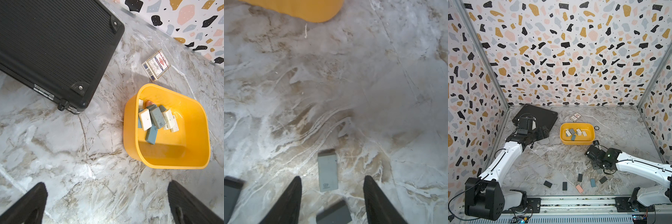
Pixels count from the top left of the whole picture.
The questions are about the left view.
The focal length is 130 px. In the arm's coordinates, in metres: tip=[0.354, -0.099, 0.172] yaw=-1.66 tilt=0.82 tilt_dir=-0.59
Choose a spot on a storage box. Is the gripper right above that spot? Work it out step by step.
Storage box: pixel (163, 153)
Going straight down, the gripper lands at: (69, 164)
Gap right in the image ≈ 0.242 m
Gap up in the image ≈ 0.014 m
Image right, in the arm's axes = (cos(yaw), sin(yaw)) = (cos(-1.66), sin(-1.66)) = (-0.089, -0.996)
Image up, in the arm's axes = (-sin(yaw), cos(yaw)) = (0.996, -0.089)
Move = gap right · image right + gap up · image up = 0.242 · (-0.089, -0.996) + 0.014 · (0.996, -0.089) = (-0.008, -0.242) m
New position = tip + move = (0.354, -0.099) + (-0.008, -0.242) = (0.346, -0.341) m
Length of the move = √((-0.008)² + (-0.242)²) = 0.242 m
Lined up (within 0.02 m)? 0.242 ≥ 0.02, so no
